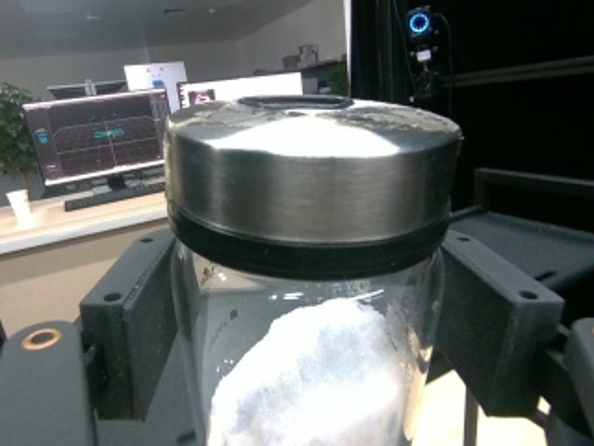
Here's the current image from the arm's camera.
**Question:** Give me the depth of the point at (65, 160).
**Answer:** About 183.9 cm.

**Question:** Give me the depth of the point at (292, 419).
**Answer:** About 7.8 cm.

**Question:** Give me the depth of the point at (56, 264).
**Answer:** About 133.7 cm.

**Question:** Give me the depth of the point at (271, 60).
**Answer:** About 502.3 cm.

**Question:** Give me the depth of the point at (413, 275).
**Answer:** About 7.9 cm.

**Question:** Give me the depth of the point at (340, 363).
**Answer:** About 7.7 cm.

